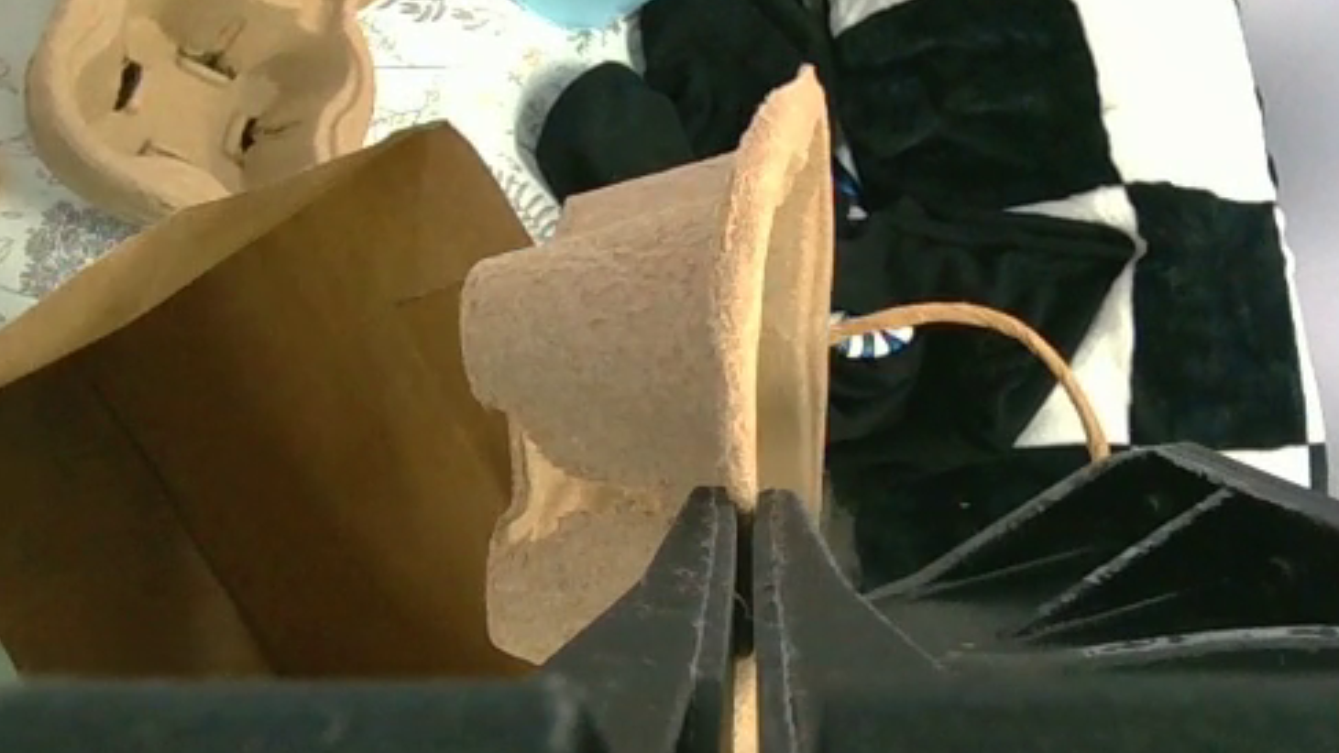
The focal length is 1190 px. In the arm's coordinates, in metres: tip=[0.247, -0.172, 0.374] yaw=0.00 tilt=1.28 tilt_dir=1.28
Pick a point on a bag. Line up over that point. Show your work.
Bag: at (185, 487)
Spot straight below the gripper: (563, 528)
Offset right in the picture ≈ 0.043 m (measured parallel to the ground, though from here the point appears left of the landing spot)
Offset up in the picture ≈ 0.049 m
Picture right, in the arm's axes = (cos(yaw), sin(yaw)) = (cos(0.00), sin(0.00)) = (1.000, 0.000)
Picture up, in the arm's axes = (-sin(yaw), cos(yaw)) = (0.000, 1.000)
Move = offset right * picture right + offset up * picture up = 0.043 * (1.000, 0.000) + 0.049 * (0.000, 1.000) = (0.043, 0.049) m
Target = tip + move = (0.247, -0.172) + (0.043, 0.049) = (0.290, -0.123) m
Length of the move = sqrt(0.043^2 + 0.049^2) = 0.065 m
Lined up already (within 0.02 m)? 0.065 >= 0.02, so no
